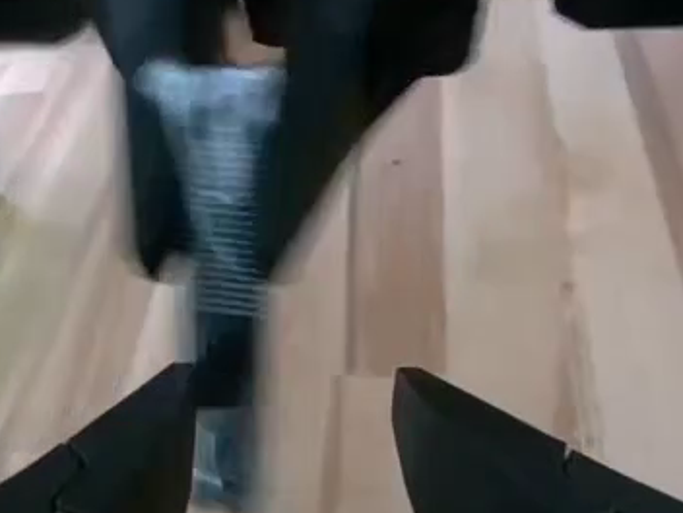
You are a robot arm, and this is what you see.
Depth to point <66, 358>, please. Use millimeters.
273 mm
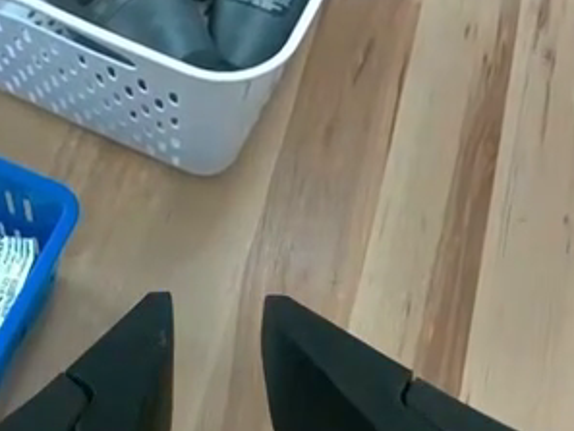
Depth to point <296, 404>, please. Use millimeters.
88 mm
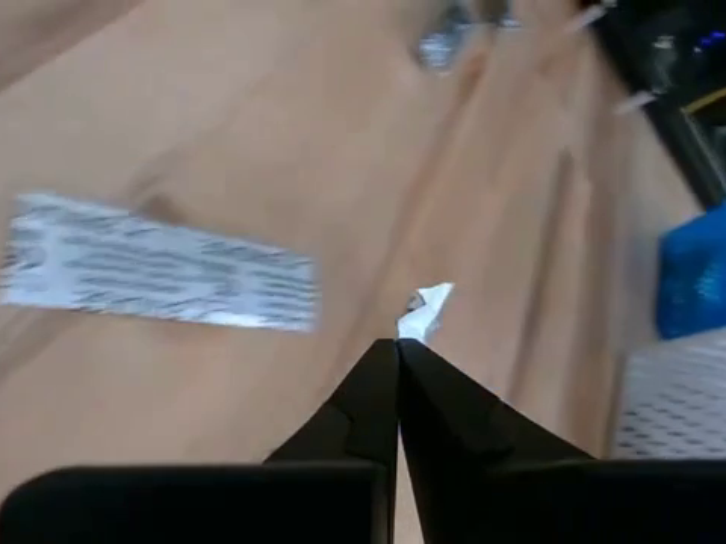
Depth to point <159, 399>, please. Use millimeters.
130 mm
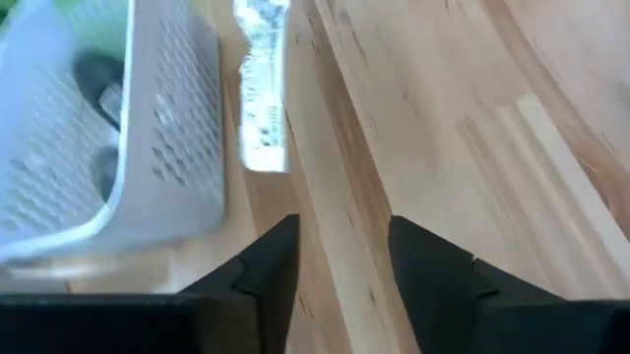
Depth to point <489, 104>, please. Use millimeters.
167 mm
